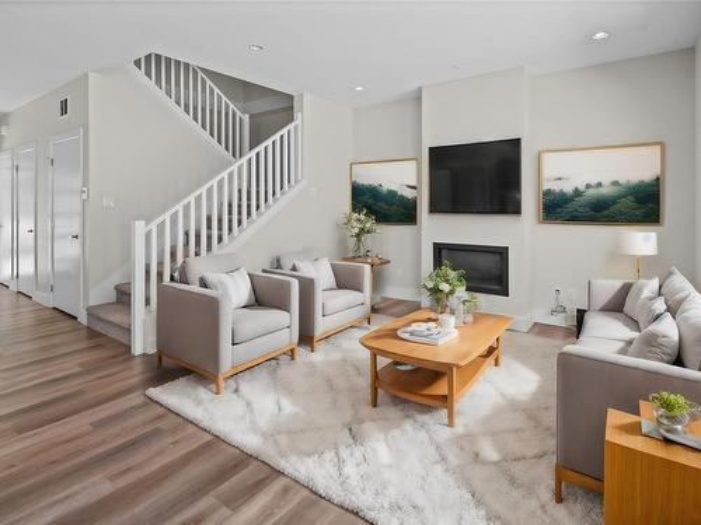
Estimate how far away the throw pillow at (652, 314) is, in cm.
291.5
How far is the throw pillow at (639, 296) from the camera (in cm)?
335.2
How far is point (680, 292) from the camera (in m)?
2.918
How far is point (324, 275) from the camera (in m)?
4.719
